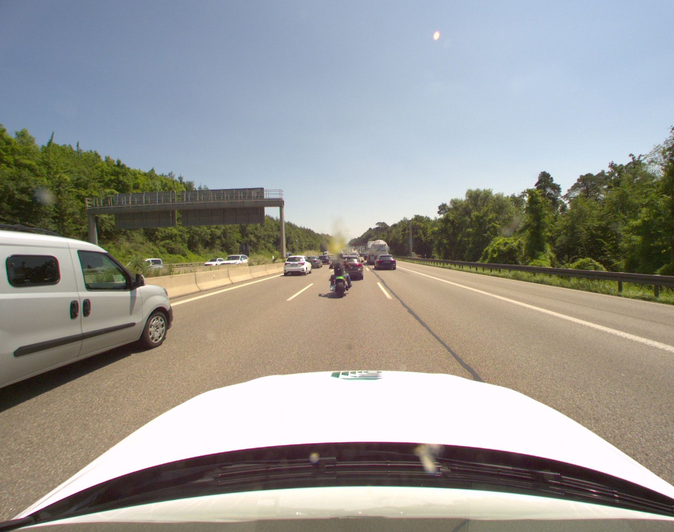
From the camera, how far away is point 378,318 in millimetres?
7385

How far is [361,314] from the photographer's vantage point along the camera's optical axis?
7909 millimetres

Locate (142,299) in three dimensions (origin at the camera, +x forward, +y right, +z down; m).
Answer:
(5.14, -3.07, 0.52)

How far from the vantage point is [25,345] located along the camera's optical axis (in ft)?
11.0

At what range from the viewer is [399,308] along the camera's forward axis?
8575 mm

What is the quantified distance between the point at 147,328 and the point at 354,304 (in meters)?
5.46

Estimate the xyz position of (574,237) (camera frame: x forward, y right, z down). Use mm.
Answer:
(38887, 30966, -3633)

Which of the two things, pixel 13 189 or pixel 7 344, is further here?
pixel 13 189

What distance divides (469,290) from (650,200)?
19252 millimetres

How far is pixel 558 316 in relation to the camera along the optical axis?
275 inches

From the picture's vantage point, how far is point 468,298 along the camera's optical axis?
10133 mm

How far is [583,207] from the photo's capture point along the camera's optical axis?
35.9m

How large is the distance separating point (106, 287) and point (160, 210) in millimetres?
34776

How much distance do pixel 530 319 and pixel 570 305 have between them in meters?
2.74

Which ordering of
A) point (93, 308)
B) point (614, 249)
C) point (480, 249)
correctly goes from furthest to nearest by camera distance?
point (480, 249)
point (614, 249)
point (93, 308)

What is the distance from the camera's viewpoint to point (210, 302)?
1066 cm

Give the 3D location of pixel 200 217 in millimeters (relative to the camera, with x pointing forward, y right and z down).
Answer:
(35974, -15357, -5457)

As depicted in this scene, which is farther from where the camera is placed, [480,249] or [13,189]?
[480,249]

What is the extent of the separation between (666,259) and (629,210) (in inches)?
597

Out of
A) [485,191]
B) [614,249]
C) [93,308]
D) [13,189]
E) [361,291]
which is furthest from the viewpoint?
[485,191]

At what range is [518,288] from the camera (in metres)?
12.4

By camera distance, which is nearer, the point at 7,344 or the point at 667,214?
the point at 7,344

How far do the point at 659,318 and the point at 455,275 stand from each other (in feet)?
46.8
